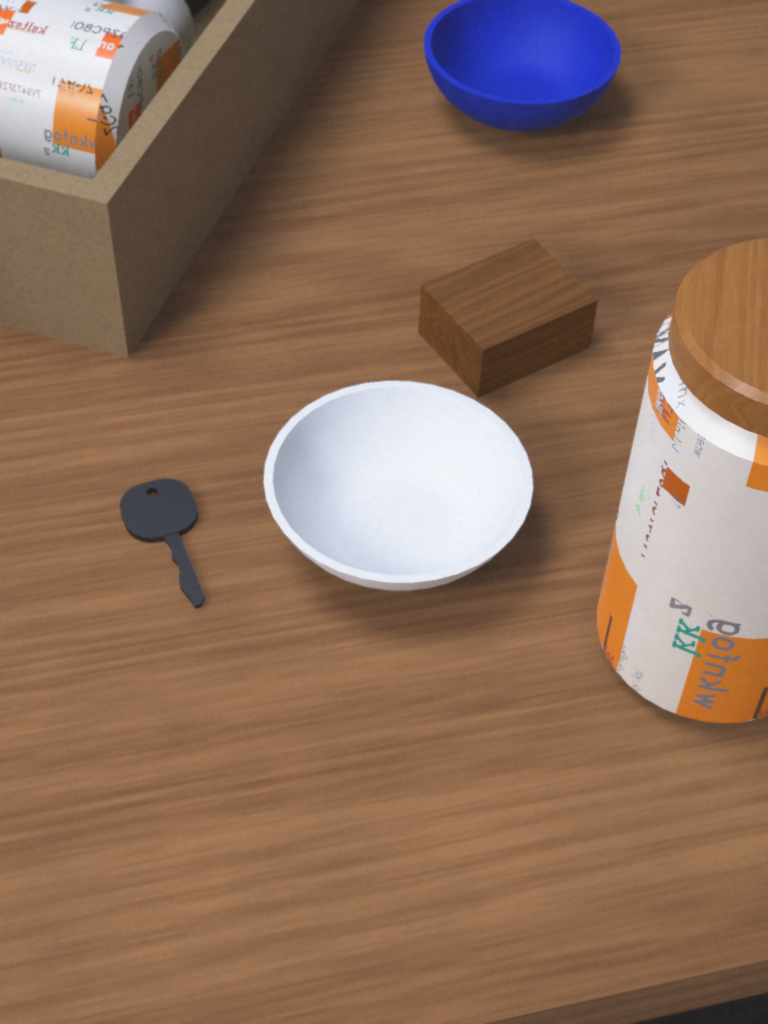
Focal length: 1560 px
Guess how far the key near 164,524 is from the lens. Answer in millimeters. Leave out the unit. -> 546
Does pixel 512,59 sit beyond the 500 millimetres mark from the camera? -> Yes
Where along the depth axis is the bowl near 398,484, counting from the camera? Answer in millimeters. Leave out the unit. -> 559
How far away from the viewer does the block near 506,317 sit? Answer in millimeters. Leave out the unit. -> 587
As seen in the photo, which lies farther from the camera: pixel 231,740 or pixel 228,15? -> pixel 228,15
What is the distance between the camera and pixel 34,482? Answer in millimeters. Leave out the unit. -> 561
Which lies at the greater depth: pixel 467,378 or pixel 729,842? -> pixel 467,378
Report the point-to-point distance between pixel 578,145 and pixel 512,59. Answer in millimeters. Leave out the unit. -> 63
